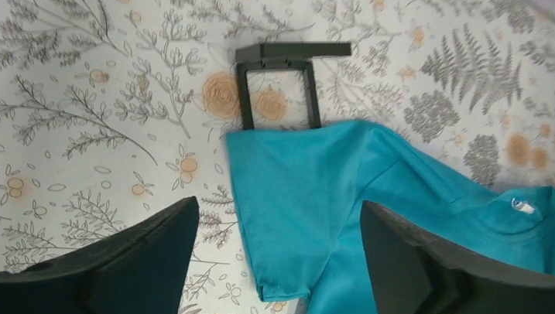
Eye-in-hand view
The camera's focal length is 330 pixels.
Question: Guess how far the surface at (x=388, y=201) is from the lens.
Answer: 32.6 centimetres

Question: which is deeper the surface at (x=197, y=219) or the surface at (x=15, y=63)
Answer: the surface at (x=15, y=63)

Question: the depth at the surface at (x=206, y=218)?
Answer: 27.2 centimetres

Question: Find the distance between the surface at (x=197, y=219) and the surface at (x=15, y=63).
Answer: 19.0 centimetres

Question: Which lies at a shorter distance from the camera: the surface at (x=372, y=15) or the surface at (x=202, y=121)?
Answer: the surface at (x=202, y=121)

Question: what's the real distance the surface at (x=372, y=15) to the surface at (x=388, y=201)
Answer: 18.6 centimetres

